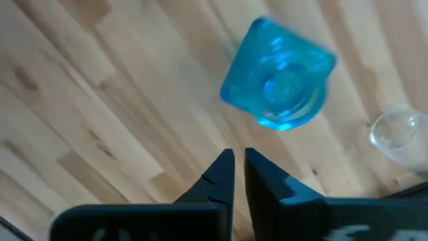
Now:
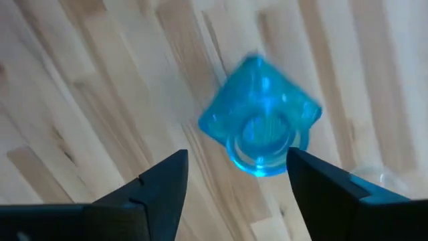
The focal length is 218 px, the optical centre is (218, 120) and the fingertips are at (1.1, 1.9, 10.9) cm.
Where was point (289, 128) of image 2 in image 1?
[306, 81]
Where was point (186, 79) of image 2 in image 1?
[198, 58]
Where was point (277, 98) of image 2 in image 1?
[289, 55]
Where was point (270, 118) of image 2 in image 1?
[286, 75]
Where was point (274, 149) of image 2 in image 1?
[296, 103]
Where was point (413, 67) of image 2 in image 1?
out of view
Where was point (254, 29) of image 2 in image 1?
out of view
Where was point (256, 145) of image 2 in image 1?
[278, 102]
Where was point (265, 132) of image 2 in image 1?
[285, 89]
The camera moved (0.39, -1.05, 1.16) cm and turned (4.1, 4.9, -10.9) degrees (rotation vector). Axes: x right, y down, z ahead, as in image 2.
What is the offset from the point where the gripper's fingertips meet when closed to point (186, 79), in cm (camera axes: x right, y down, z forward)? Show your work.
Same point in image 1: (198, 58)
Lens distortion: small
Without the rotation = (198, 58) rotated by (-4.1, -4.9, 10.9) degrees = (190, 70)
Shift in y = 70 - 79 = -9 px, too small to triangulate
Estimated depth ≈ 23.8 cm
Right of the camera = (x - centre x) × depth / focal length = (186 - 218) × 23.8 / 218 = -3.5 cm
Down from the camera = (y - centre y) × depth / focal length = (79 - 120) × 23.8 / 218 = -4.5 cm
Offset = (right, down, depth) - fingertips = (-3.5, -4.5, 23.8) - (1.1, 1.9, 10.9) = (-4.6, -6.4, 12.9) cm
Would the fingertips close on that exact spot? no
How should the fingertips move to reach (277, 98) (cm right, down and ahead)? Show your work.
Same point in image 1: (289, 55)
Lens distortion: small
Without the rotation = (289, 55) rotated by (-4.1, -4.9, 10.9) degrees = (277, 85)
Shift in y = 85 - 98 = -13 px
Pixels from centre = 85 - 120 = -35 px
Depth = (focal length × move down - pixels from centre × move ahead) / shift = (218 × (-1.05) - (-35) × 1.16) / (-13) = (-228.9 - (-40.6)) / (-13) = -188.3 / (-13) = 14.5 cm
Right of the camera = (x - centre x) × depth / focal length = (277 - 218) × 14.5 / 218 = 3.9 cm
Down from the camera = (y - centre y) × depth / focal length = (98 - 120) × 14.5 / 218 = -1.5 cm
Offset = (right, down, depth) - fingertips = (3.9, -1.5, 14.5) - (1.1, 1.9, 10.9) = (2.8, -3.4, 3.6) cm
Would the fingertips close on that exact spot? no
